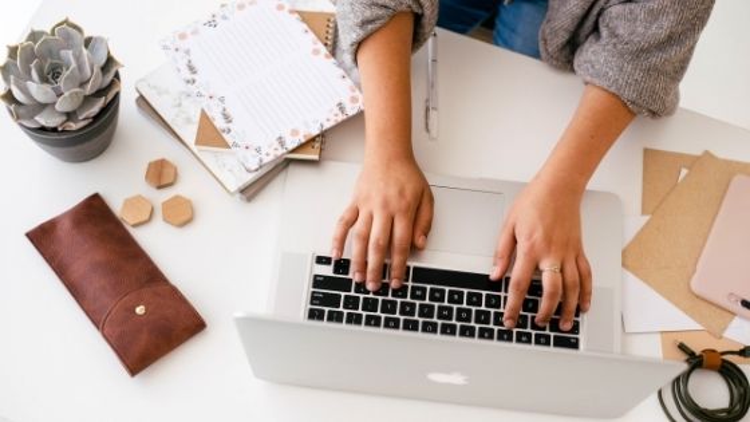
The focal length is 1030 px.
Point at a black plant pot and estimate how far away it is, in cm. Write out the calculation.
Position in the image: (81, 137)
Endpoints: (42, 148), (115, 125)
Apparent size = √((115 − 42)² + (148 − 125)²) = 77 px
Real size ≈ 8.0 cm
Depth = focal length × real size / apparent size = 1030 × 8.0 / 77 = 107.0 cm
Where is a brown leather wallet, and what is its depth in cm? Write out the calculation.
Position in the image: (117, 283)
Endpoints: (58, 216), (172, 348)
Apparent size = √((172 − 58)² + (348 − 216)²) = 174 px
Real size ≈ 17.7 cm
Depth = focal length × real size / apparent size = 1030 × 17.7 / 174 = 104.8 cm
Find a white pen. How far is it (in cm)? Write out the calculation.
Position in the image: (431, 89)
Endpoints: (431, 139), (433, 32)
Apparent size = √((433 − 431)² + (139 − 32)²) = 107 px
Real size ≈ 12.1 cm
Depth = focal length × real size / apparent size = 1030 × 12.1 / 107 = 116.5 cm
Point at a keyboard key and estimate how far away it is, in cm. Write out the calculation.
Position in the image: (453, 279)
Endpoints: (411, 273), (500, 286)
Apparent size = √((500 − 411)² + (286 − 273)²) = 90 px
Real size ≈ 9.1 cm
Depth = focal length × real size / apparent size = 1030 × 9.1 / 90 = 104.1 cm
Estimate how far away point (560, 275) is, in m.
1.053
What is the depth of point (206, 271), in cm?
107.7
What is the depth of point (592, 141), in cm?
112.5
